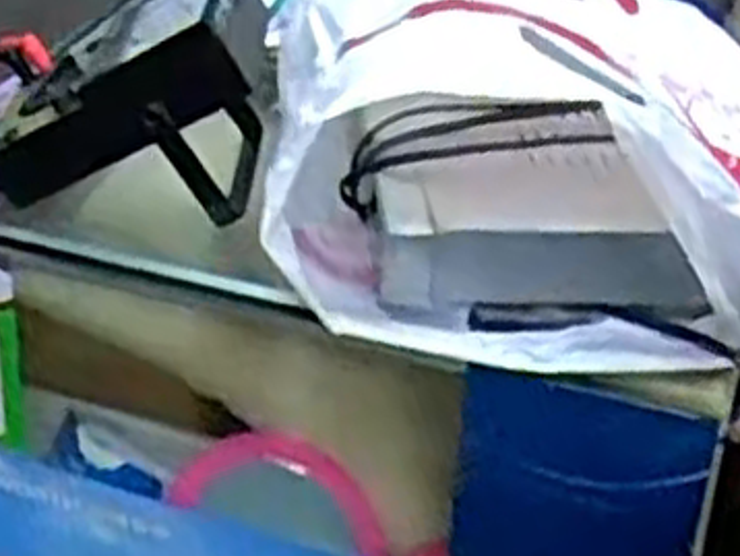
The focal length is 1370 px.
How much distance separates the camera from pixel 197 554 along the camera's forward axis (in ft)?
2.850

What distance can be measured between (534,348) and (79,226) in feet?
1.148

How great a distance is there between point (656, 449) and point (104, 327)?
348 millimetres

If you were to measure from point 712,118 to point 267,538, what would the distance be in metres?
0.374

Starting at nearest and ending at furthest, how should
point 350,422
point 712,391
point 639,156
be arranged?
point 639,156
point 712,391
point 350,422

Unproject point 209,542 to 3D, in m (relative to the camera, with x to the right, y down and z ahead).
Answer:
(-0.100, 0.163, 0.868)

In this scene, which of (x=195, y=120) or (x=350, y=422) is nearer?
(x=195, y=120)

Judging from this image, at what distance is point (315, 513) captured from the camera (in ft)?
2.889

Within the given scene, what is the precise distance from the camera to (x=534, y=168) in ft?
2.511

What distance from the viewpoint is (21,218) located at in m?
0.801

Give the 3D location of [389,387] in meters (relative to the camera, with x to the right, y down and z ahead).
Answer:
(0.011, 0.065, 0.841)

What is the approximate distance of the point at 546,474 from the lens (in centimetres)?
73.7

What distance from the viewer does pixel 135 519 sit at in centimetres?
86.3

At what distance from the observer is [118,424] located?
3.005 feet

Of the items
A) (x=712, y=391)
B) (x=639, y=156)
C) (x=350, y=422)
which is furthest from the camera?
(x=350, y=422)

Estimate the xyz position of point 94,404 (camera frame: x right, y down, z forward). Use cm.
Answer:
(-18.7, 8.5, 93.1)

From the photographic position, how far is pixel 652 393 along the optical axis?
0.711 m

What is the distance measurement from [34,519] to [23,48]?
30.1 centimetres

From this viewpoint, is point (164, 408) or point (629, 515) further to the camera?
point (164, 408)

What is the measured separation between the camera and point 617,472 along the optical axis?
73.0cm

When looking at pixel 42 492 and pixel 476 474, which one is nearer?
pixel 476 474

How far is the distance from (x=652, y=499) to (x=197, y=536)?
28.7cm

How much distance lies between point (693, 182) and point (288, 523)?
1.163 ft
